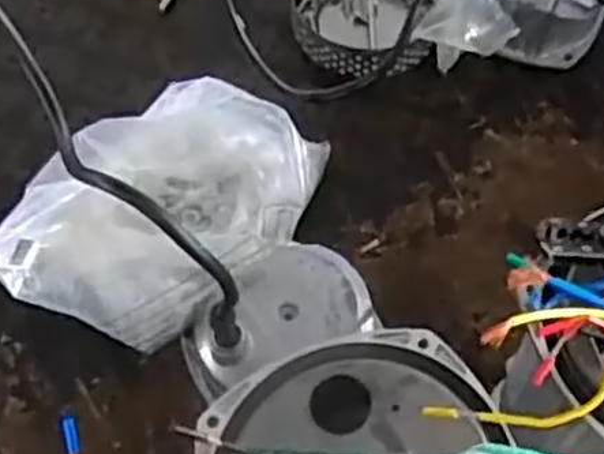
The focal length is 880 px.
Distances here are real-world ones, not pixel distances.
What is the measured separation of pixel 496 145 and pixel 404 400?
395 mm

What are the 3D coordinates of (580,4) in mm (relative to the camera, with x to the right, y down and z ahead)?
(237, -189, 734)

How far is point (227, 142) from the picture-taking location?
64.2 centimetres

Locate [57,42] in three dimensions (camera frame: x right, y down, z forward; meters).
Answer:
(-0.212, -0.161, 0.791)

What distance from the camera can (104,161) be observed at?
602 millimetres

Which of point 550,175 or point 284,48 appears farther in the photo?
point 284,48

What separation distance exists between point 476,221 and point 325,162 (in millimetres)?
131

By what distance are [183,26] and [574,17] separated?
34.2cm

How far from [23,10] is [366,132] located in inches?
13.00

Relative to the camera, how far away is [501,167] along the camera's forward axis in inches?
28.38

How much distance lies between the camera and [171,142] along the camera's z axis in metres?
0.637

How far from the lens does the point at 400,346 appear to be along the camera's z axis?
15.70 inches

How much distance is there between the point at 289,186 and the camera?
0.594m

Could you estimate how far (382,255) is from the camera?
2.257 feet

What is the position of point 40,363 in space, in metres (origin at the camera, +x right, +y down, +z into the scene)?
(-0.187, 0.098, 0.651)

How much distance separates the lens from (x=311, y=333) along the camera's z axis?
0.580 meters

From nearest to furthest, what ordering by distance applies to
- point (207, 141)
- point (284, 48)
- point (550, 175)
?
point (207, 141), point (550, 175), point (284, 48)

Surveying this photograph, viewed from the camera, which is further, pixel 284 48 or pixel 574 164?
pixel 284 48

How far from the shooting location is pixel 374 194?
2.348 feet

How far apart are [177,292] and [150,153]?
0.108m

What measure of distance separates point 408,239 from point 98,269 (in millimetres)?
241

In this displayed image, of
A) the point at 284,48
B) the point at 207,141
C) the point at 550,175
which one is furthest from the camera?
the point at 284,48
